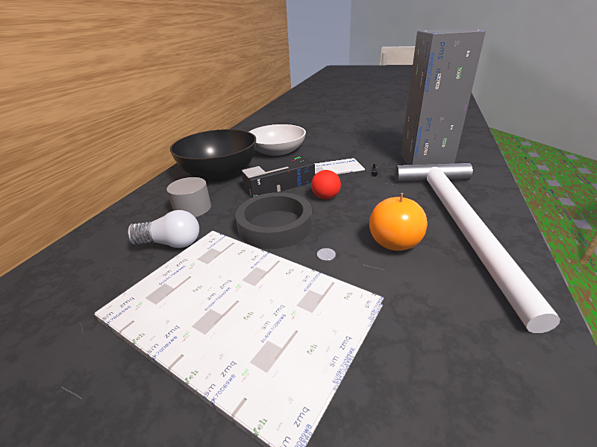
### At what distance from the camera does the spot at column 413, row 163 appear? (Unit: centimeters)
53.2 cm

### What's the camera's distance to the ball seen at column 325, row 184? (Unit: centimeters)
44.6 cm

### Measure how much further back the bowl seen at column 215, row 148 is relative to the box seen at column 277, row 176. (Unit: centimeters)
11.8 cm

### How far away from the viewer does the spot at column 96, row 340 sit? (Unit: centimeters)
28.5 cm

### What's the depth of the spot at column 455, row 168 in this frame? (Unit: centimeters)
48.7 cm

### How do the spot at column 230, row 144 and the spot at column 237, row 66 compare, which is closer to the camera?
the spot at column 230, row 144

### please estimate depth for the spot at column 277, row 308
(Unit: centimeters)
29.2 cm

